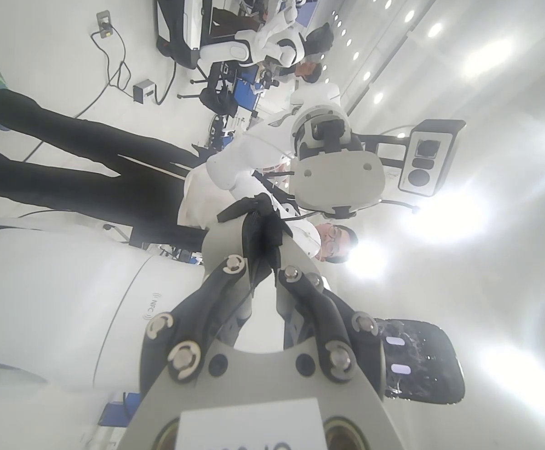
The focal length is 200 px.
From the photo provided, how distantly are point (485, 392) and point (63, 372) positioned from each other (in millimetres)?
4928

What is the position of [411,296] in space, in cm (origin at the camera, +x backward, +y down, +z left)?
(-391.6, 134.0, -260.9)

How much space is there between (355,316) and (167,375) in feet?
0.21

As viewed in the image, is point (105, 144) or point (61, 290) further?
point (105, 144)

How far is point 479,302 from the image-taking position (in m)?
3.19

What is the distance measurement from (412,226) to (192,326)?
4796 millimetres

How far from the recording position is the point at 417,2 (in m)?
4.23

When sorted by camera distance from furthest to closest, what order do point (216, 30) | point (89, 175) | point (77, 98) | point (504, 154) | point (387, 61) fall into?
point (387, 61) > point (504, 154) > point (216, 30) > point (77, 98) > point (89, 175)

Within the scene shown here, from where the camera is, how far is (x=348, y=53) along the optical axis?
5.58 meters

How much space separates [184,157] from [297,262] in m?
0.84

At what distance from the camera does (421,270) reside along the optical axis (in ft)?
12.54

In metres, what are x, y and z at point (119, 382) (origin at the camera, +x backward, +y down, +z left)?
(-0.283, 0.221, 0.215)

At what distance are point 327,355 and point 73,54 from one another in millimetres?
1823

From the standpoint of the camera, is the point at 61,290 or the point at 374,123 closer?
the point at 61,290

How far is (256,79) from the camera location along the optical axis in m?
3.17

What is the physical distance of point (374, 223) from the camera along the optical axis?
4.62m

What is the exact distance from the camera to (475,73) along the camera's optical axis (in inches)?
134.65

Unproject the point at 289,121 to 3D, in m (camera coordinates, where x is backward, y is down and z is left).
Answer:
(-0.304, -0.157, -0.025)

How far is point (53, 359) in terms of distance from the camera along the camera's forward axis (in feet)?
0.82

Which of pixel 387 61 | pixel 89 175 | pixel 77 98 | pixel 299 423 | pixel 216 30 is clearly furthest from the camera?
pixel 387 61

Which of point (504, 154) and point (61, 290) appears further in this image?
point (504, 154)

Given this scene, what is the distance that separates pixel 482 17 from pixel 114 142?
5.83 metres

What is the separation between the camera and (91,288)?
27.7 centimetres
